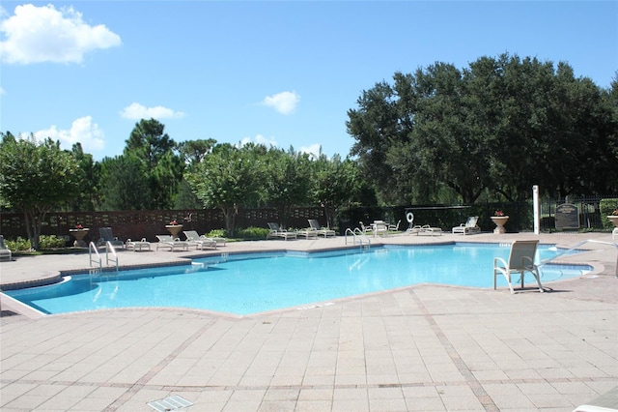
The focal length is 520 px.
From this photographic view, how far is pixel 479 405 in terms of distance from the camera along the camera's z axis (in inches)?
155

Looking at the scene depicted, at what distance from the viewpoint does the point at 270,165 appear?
2731cm

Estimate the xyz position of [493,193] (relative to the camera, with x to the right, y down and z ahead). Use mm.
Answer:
(13728, -896, 38438)

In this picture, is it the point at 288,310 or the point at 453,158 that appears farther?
the point at 453,158

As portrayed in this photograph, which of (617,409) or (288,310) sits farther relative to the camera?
(288,310)

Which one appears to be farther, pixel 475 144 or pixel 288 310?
pixel 475 144

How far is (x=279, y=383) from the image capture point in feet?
15.0

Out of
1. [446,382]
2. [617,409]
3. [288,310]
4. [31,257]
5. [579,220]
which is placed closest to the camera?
[617,409]

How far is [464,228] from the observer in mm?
25391

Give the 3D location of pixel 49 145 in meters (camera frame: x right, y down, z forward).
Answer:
(-10.66, -2.48, 21.28)

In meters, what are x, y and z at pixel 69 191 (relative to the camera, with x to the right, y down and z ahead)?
(-9.39, -0.59, 20.25)

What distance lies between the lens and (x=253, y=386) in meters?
4.54

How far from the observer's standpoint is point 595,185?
2984 centimetres

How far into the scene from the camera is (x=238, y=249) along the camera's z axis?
20406mm

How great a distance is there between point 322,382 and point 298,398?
0.42 m

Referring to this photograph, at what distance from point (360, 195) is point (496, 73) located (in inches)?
422

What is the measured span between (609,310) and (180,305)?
797cm

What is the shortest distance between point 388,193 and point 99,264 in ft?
69.8

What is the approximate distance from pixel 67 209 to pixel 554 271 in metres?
27.6

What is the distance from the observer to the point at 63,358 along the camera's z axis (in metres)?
5.54

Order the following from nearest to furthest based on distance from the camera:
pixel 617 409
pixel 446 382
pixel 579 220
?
1. pixel 617 409
2. pixel 446 382
3. pixel 579 220

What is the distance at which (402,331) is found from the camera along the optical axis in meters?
6.26

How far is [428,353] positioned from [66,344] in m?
4.18
